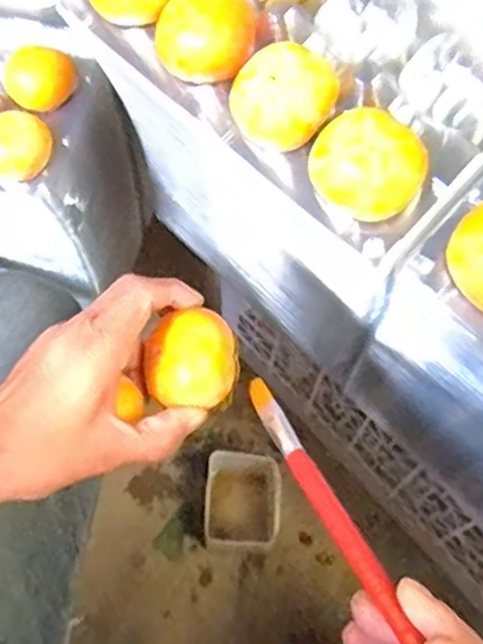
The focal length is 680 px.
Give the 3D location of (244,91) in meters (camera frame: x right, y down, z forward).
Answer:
(0.002, -0.119, 0.340)

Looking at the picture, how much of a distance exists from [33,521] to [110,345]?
0.473 feet

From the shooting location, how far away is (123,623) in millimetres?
714

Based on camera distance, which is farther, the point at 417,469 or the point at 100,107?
the point at 417,469

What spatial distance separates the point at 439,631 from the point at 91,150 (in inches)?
18.78

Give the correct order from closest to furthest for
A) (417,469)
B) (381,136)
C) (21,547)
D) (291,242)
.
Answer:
1. (381,136)
2. (21,547)
3. (291,242)
4. (417,469)

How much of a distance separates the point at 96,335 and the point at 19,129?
0.24m

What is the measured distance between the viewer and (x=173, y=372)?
1.227 feet

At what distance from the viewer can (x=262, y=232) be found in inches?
22.88

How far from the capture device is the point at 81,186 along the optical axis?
1.975ft

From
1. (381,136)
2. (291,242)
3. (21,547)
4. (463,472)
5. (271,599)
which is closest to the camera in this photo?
(381,136)

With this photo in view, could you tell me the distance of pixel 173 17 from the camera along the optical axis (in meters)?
0.35

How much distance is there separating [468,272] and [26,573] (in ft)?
1.02

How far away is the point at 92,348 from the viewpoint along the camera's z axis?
34.8 centimetres

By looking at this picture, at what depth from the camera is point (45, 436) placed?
344 millimetres

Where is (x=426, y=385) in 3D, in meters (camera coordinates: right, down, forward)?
(0.139, 0.046, 0.523)

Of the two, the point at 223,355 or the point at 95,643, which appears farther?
the point at 95,643

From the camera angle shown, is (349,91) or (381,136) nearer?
(381,136)

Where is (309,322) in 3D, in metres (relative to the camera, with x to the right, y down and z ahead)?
(0.062, -0.001, 0.627)

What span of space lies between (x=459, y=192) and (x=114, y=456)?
22.4cm

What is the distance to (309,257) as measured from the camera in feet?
1.73

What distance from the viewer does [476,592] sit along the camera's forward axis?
0.73 m

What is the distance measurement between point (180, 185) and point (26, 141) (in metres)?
0.15
